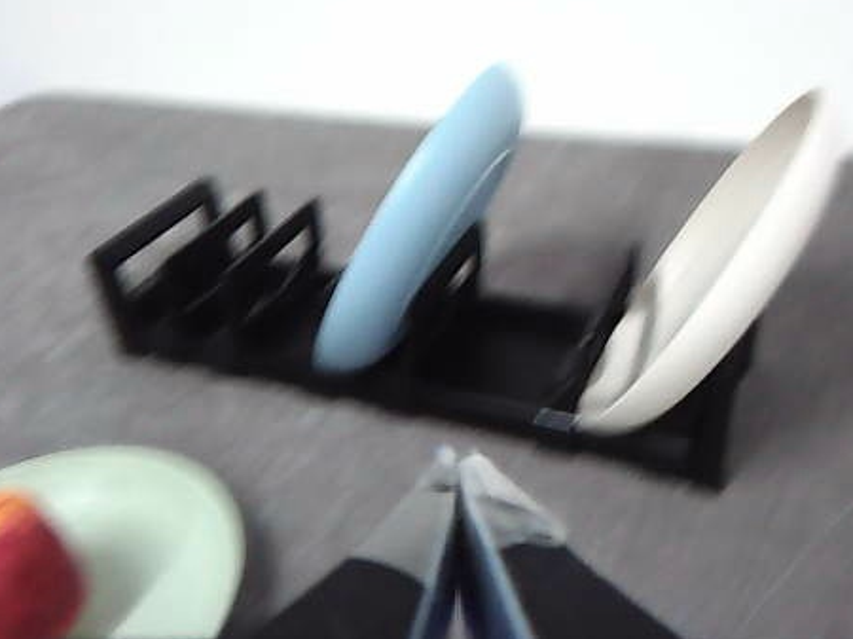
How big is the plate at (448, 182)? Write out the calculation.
Real size ≈ 18.9 cm
Opposite edges: (323, 370), (514, 83)
Size in the image = sqrt((514 - 323)^2 + (370 - 83)^2) = 345 px
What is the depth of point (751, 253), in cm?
34.9
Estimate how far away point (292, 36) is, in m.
0.90
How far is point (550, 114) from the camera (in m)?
0.84
